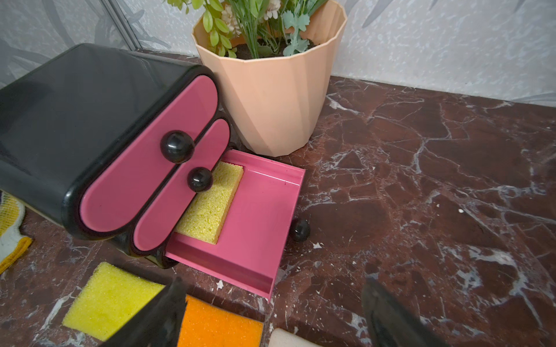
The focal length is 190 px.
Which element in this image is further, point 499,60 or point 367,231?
point 499,60

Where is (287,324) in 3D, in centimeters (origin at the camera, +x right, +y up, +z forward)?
(1.9, -16.9, 23.5)

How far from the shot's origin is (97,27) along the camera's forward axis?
0.58 m

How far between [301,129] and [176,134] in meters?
0.19

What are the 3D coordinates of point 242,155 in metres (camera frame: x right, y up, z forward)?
(-0.047, 0.031, 0.321)

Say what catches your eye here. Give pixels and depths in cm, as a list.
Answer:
- orange sponge (216, 327): 22.3 cm
- black cabinet (75, 99): 18.8 cm
- pink drawer (256, 234): 28.4 cm

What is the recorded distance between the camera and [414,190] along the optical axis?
312mm

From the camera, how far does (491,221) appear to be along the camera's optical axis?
0.914 ft

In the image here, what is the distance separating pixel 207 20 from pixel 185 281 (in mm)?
328

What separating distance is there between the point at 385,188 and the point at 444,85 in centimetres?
32.6

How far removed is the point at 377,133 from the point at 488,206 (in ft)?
0.62

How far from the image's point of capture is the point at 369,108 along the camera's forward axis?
41.6cm

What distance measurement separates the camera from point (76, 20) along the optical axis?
21.26 inches

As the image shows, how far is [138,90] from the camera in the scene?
188mm

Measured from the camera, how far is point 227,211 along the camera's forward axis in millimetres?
299

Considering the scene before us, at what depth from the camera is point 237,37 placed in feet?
0.95

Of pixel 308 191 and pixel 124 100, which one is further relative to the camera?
pixel 308 191

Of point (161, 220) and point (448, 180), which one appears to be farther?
point (448, 180)
